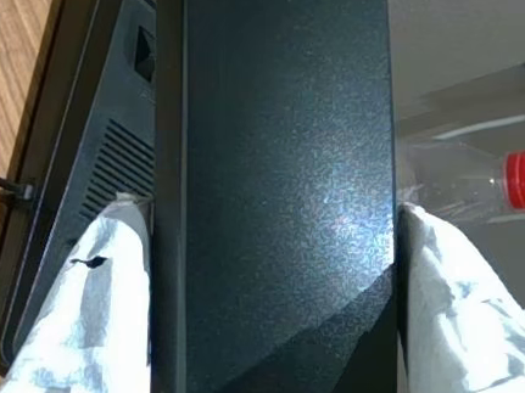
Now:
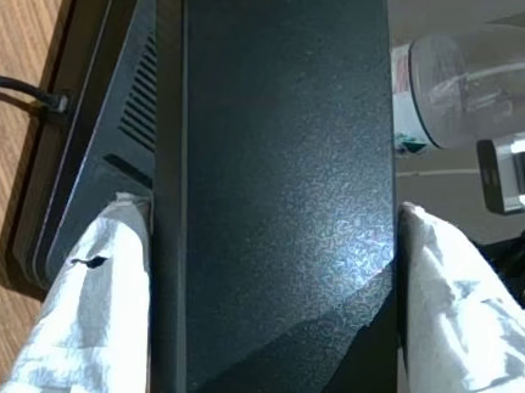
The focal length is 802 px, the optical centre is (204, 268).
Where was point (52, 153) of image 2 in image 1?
[19, 238]
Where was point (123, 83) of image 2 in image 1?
[83, 171]
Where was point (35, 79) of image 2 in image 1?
[3, 169]
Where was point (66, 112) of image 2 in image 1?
[31, 199]
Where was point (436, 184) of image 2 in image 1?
hidden
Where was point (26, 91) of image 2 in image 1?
out of view
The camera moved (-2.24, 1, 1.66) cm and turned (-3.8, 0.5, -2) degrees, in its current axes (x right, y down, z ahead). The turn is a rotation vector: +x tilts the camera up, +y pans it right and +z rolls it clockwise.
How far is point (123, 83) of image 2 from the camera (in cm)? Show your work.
Same point in image 1: (83, 171)
Lens distortion: small
Without the rotation = (83, 171) rotated by (3.8, -0.5, 2) degrees = (79, 112)
Shift in x = 79 - 123 = -44 px
Pixels from centre = 79 - 204 = -125 px
Depth = (focal length * move right - pixels from centre * move ahead) / shift = (802 * (-2.24) - (-125) * 1.66) / (-44) = (-1796.48 - (-207.5)) / (-44) = -1588.98 / (-44) = 36.1 cm
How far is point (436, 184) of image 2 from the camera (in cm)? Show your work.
Same point in image 1: hidden, so can't triangulate
Estimated depth ≈ 110.9 cm
